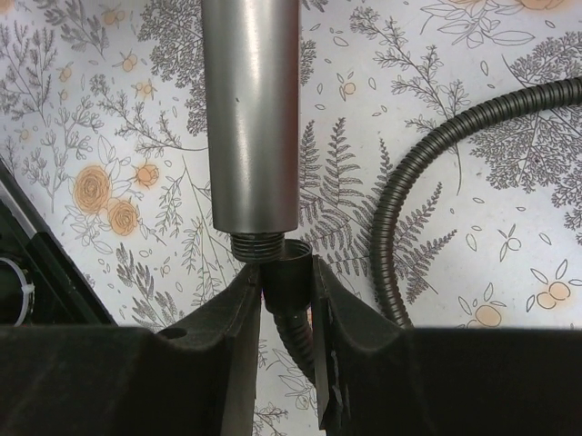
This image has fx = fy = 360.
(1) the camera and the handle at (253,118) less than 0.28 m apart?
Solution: yes
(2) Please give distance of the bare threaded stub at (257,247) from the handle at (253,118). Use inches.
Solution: 1.7 in
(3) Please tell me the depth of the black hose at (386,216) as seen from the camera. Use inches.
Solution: 8.0 in
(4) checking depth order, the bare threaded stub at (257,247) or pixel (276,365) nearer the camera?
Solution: the bare threaded stub at (257,247)
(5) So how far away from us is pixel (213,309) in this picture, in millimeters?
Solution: 92 mm
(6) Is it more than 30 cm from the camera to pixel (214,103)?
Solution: no
